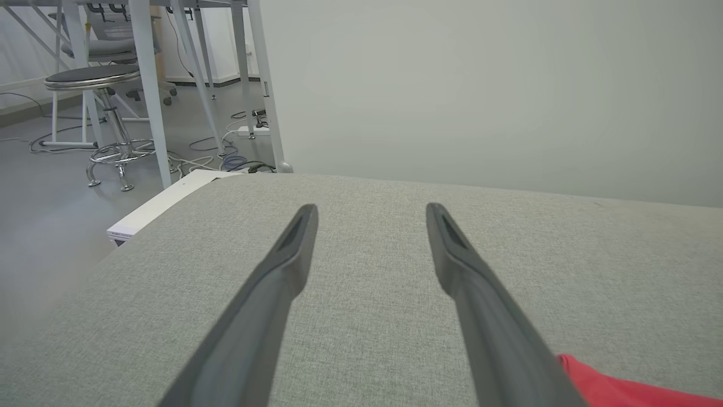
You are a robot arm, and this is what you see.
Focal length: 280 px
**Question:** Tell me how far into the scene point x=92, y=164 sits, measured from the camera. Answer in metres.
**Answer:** 1.195 metres.

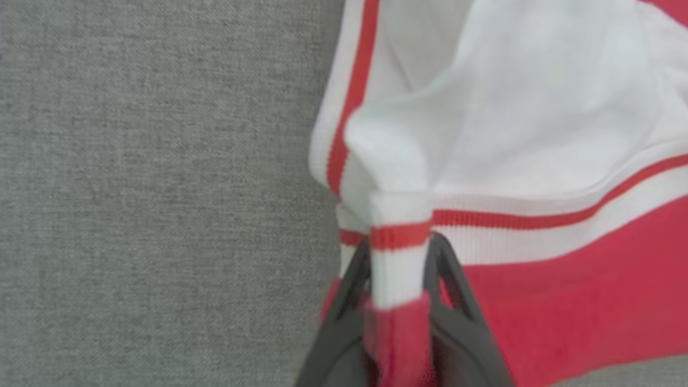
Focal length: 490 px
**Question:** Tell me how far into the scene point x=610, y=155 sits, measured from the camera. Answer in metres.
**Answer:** 0.112 metres.

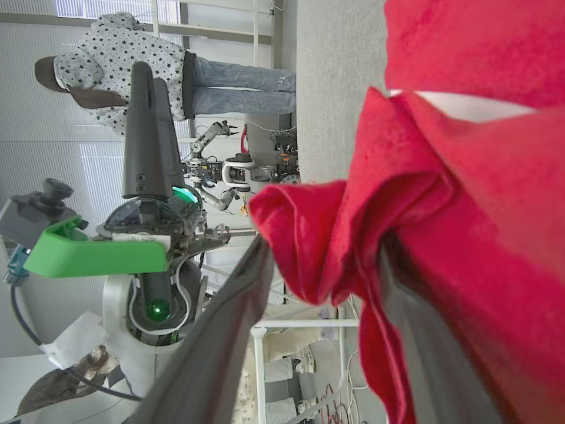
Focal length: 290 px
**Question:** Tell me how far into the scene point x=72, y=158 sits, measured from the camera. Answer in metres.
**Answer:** 2.488 metres.

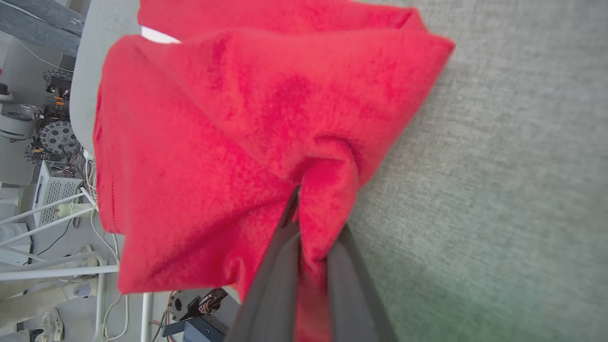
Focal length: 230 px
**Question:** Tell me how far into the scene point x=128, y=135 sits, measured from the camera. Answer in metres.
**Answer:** 0.138 metres.

